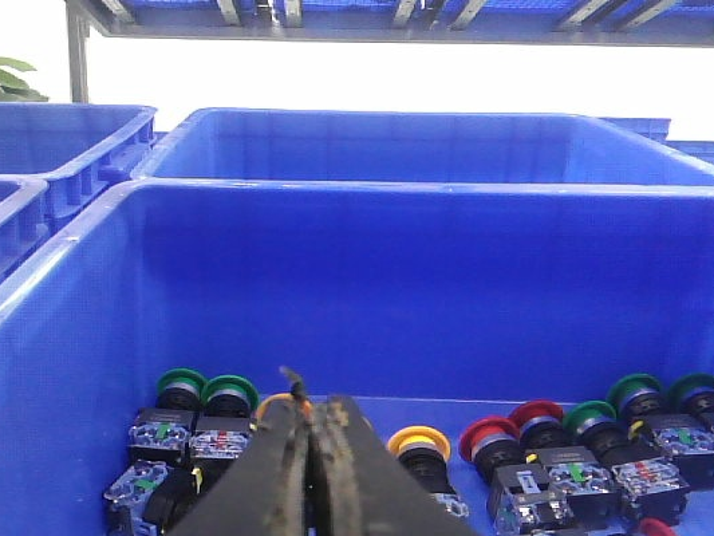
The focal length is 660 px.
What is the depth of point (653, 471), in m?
0.381
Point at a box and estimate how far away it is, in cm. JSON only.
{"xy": [220, 144], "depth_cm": 69.7}
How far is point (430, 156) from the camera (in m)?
0.694
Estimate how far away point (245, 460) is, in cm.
8.9
